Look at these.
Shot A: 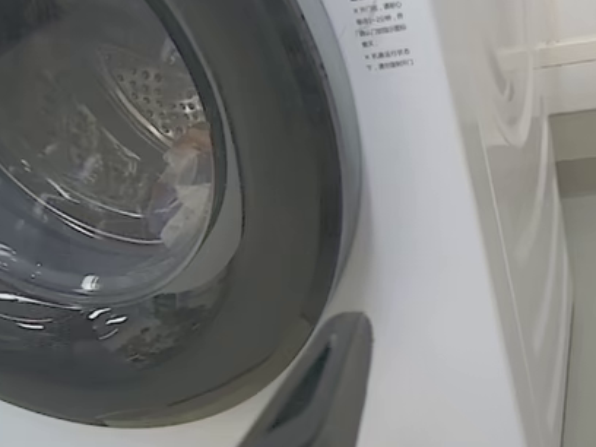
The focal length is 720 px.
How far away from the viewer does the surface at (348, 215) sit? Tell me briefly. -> 44.5 cm or so.
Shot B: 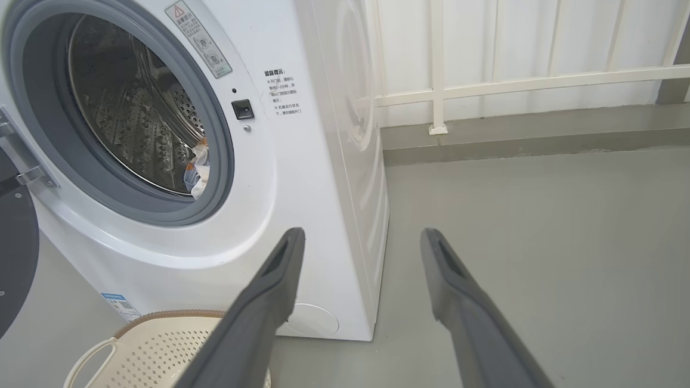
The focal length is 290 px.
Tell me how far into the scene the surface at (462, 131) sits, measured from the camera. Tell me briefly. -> Roughly 111.6 cm from the viewpoint.
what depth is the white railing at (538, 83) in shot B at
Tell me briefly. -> Somewhere near 97.5 cm.
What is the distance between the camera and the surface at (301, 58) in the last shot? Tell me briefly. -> Roughly 27.8 cm.
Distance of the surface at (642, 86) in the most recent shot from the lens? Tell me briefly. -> It's 102.1 cm away.
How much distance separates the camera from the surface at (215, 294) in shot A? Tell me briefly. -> It's 51.3 cm away.
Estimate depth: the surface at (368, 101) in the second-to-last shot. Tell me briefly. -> It's 43.5 cm away.
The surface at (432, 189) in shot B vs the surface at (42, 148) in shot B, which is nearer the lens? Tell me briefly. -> It looks like the surface at (42, 148) in shot B is nearer.
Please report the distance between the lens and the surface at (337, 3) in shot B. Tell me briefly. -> Somewhere near 37.2 cm.
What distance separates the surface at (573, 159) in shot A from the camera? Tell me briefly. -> I'd estimate 110.5 cm.
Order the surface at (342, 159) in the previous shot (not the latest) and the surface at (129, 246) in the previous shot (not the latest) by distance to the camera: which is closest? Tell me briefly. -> The surface at (342, 159) in the previous shot (not the latest) is closer.
